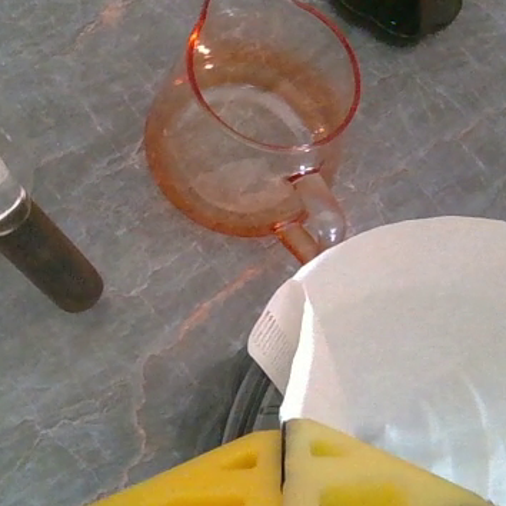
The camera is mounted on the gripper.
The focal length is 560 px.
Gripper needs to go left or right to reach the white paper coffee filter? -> right
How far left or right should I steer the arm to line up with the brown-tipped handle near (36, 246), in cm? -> 9 left
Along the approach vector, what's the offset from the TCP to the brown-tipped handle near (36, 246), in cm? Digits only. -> 11
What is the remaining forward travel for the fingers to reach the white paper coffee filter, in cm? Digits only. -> 3
